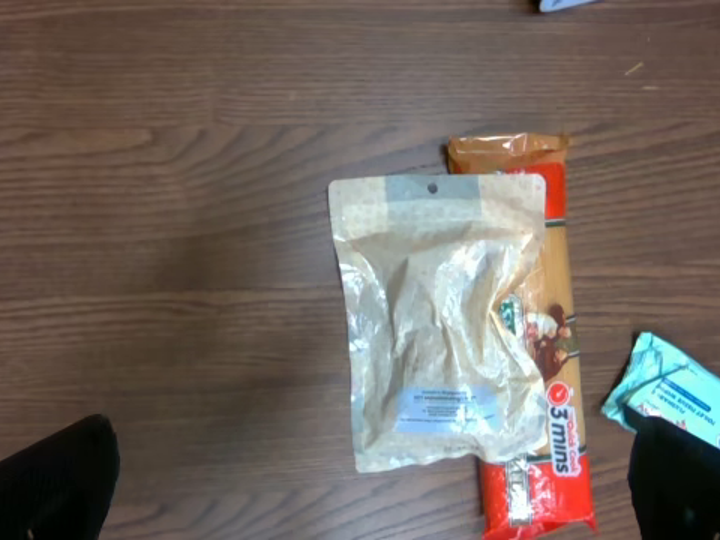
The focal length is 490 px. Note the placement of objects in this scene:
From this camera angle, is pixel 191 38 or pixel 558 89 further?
pixel 558 89

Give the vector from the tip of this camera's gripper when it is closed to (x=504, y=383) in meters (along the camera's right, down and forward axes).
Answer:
(0.106, 0.049, 0.260)

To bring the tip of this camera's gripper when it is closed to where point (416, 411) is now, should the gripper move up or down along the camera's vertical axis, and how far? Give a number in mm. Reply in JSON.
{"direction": "down", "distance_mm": 72}

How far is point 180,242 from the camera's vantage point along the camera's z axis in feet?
1.213

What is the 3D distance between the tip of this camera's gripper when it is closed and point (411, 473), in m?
0.331

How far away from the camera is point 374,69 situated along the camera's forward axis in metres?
0.381

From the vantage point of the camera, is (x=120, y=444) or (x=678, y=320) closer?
(x=120, y=444)

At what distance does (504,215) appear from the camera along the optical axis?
33.2cm

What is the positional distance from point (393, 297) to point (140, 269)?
0.192 meters

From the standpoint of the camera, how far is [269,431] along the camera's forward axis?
0.382m

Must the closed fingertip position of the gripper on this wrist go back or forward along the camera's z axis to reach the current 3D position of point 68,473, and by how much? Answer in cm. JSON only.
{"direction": "back", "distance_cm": 2.5}

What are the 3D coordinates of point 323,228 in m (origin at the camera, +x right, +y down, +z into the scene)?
(-0.028, -0.032, 0.381)

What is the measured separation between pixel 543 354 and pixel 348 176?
0.664 feet

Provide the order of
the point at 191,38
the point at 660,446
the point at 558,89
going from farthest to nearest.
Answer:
the point at 558,89 → the point at 191,38 → the point at 660,446

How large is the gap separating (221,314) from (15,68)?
0.759ft

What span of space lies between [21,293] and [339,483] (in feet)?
0.923

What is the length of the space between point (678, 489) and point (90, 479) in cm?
8.6

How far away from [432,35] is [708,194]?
27.6cm

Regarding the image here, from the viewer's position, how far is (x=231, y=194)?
14.68 inches

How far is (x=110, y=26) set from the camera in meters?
0.360

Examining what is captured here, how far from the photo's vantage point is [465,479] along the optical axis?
1.315 feet

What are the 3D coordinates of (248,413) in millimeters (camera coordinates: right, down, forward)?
(-87, 112, 380)

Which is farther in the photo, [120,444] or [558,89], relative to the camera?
[558,89]

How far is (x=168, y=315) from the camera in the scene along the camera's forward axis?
1.217 feet

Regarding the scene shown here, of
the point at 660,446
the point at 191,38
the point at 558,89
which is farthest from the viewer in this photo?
the point at 558,89

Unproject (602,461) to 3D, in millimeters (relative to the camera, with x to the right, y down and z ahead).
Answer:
(44, 35, 88)

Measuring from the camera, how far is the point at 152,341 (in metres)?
0.370
